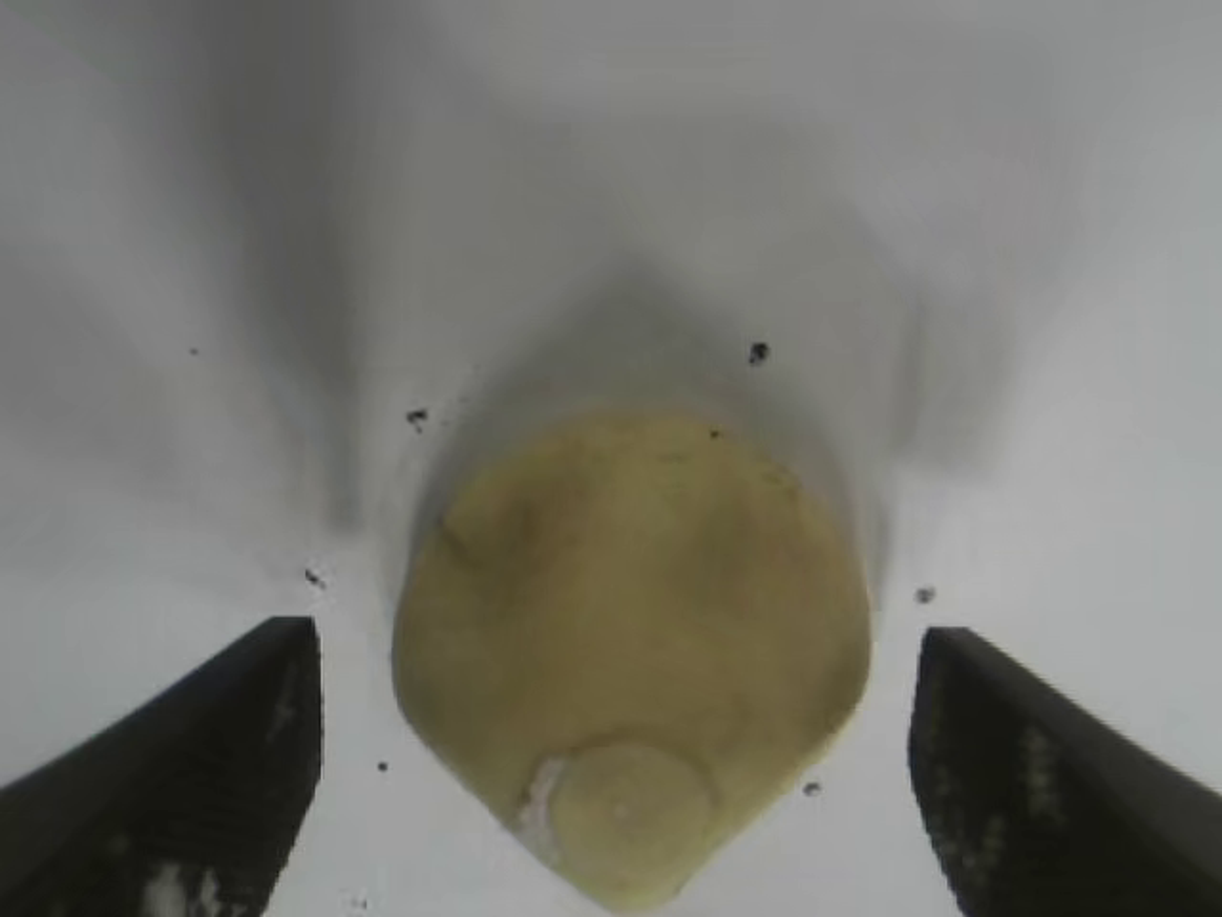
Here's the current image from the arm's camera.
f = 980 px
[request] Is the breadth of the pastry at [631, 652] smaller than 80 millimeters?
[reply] Yep.
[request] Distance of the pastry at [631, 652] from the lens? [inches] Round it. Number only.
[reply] 4
